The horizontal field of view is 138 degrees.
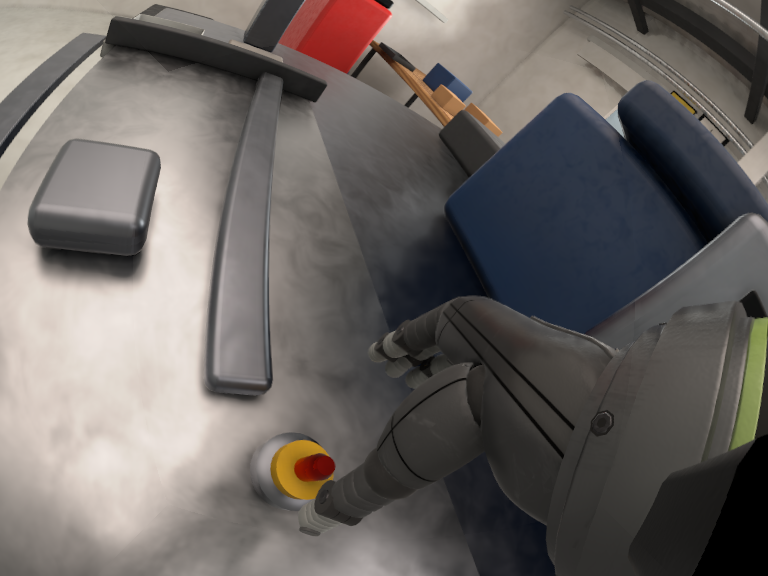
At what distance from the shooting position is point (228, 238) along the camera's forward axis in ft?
0.97

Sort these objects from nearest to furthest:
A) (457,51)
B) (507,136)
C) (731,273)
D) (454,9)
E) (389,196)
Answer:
(731,273) < (389,196) < (454,9) < (457,51) < (507,136)

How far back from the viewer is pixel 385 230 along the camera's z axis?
62.9cm

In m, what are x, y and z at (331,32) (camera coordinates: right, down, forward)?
(-0.435, -2.119, 2.037)

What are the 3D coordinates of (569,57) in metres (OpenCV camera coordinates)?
(2.829, -3.515, 3.400)

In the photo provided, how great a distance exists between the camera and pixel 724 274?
0.25m

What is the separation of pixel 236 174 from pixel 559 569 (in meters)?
0.43

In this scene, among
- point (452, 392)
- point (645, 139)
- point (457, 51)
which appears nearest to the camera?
point (452, 392)

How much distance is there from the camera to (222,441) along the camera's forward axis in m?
0.22

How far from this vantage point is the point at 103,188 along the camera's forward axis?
202mm

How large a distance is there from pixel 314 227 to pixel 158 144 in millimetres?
259

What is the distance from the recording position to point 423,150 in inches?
44.96

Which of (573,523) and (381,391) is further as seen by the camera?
(381,391)

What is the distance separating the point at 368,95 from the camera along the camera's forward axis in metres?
1.18

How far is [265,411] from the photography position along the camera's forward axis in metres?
0.26

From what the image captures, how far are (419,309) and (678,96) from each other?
14.622 feet

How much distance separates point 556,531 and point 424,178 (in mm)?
998

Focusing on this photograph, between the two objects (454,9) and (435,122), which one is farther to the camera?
(435,122)

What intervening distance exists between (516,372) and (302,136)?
0.62 m

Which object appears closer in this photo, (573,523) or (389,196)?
(573,523)

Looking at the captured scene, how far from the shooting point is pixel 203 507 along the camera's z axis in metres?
0.17

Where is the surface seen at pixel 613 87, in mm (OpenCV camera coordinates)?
(3143, -2746, 2967)

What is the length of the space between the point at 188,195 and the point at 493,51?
5320mm
